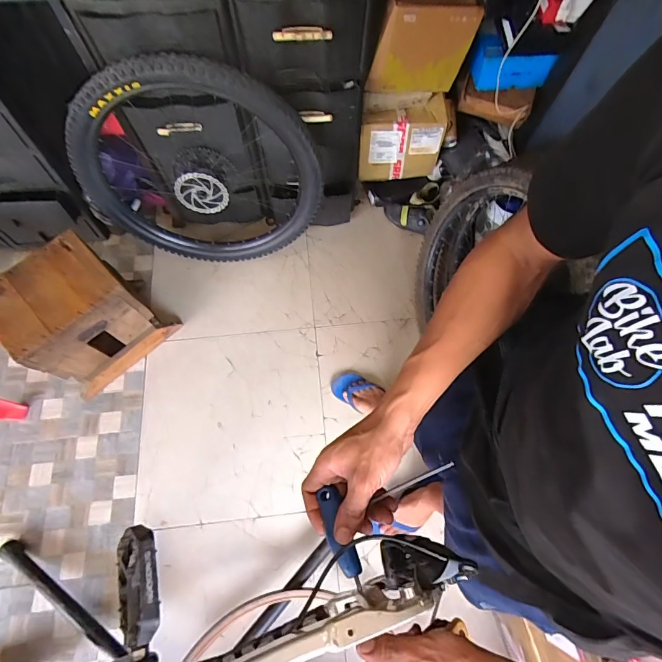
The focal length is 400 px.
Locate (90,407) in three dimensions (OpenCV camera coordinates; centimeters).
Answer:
(-77.9, 24.6, 132.7)

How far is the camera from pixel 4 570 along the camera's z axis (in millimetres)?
1183

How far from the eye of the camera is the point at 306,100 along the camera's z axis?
104.8 cm

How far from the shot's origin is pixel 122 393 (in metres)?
1.35

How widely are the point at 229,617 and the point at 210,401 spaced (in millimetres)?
584

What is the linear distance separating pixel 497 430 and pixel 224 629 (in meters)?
0.98

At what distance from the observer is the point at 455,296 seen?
426 mm

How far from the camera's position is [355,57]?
3.250 ft

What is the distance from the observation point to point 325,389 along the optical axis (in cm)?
137.9

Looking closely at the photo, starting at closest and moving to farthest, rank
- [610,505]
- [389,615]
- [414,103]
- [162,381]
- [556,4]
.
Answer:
1. [610,505]
2. [389,615]
3. [556,4]
4. [414,103]
5. [162,381]

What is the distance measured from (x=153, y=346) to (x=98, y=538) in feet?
1.91

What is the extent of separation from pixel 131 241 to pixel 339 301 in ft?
2.66

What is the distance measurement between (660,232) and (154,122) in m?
1.19

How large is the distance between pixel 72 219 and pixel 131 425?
2.479ft

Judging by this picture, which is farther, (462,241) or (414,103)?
(462,241)

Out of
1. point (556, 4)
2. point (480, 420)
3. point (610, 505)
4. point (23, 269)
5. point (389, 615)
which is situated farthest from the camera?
point (23, 269)

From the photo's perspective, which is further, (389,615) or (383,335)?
(383,335)

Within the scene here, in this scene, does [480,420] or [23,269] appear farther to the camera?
[23,269]

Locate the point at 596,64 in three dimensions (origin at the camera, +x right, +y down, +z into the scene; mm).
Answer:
(691, -695, 1005)

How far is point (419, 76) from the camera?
3.692ft

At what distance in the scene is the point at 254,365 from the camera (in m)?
1.40

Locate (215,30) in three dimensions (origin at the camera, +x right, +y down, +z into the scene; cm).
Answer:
(-26.4, -69.0, 88.9)

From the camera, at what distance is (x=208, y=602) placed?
117.9cm
